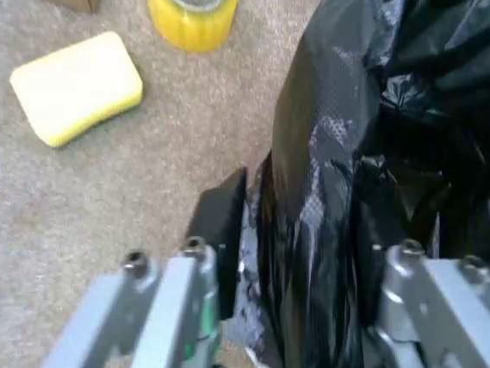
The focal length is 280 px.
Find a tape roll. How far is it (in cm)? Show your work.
Position in the image: (195, 28)
Endpoints: (151, 16), (232, 16)
Span in the image = 232 − 151 = 81 px
Physical span ≈ 10.6 cm
Depth = focal length × physical span / span in the image = 280 × 10.6 / 81 = 36.6 cm
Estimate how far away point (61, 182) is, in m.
0.297
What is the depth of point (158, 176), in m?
0.336
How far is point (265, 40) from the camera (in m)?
0.426
